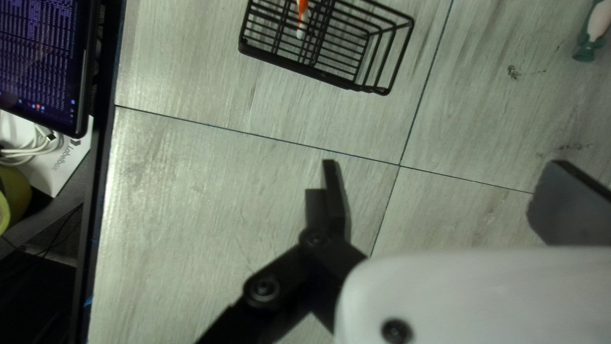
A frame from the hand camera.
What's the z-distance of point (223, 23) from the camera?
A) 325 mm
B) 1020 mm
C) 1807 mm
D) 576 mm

A)

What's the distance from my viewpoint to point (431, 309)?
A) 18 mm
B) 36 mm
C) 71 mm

C)

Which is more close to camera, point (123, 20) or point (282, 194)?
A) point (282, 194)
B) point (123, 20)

B)

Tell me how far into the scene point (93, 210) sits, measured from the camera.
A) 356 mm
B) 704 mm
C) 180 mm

A)

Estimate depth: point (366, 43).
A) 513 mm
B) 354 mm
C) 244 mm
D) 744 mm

B)

